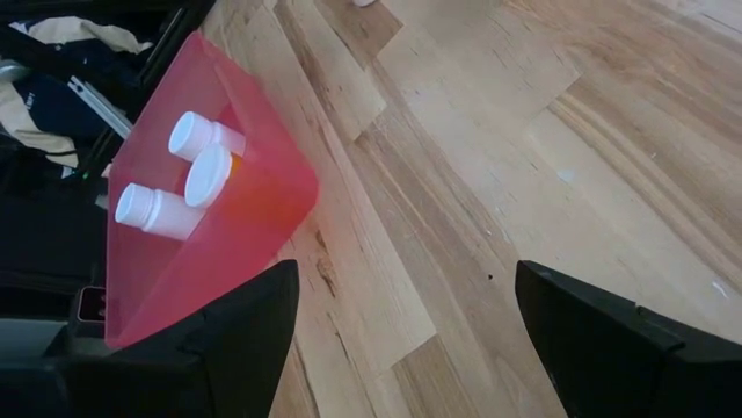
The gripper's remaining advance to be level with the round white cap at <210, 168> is 14.0cm.
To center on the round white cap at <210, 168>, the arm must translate left.
